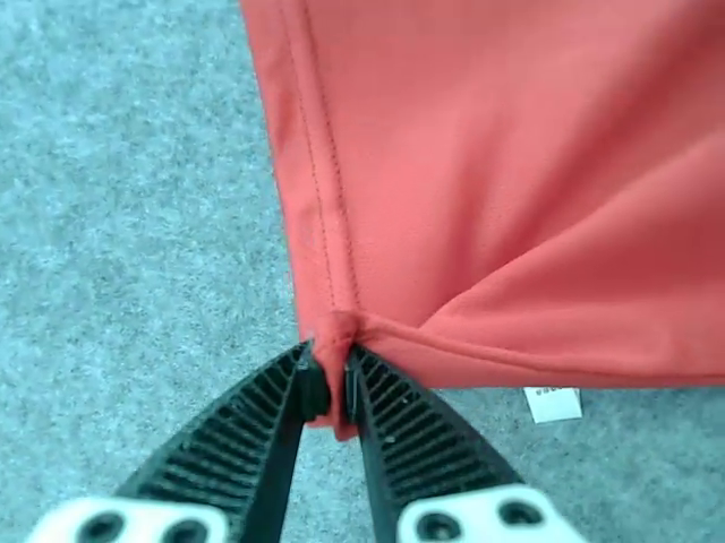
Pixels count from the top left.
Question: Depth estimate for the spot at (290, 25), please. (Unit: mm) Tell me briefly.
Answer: Around 147 millimetres.

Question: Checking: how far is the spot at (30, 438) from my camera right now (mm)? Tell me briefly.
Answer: Estimated at 196 millimetres.

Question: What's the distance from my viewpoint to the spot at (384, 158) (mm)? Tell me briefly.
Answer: Depth: 147 millimetres.

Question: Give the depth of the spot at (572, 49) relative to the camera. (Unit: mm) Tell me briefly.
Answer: Maybe 134 millimetres.

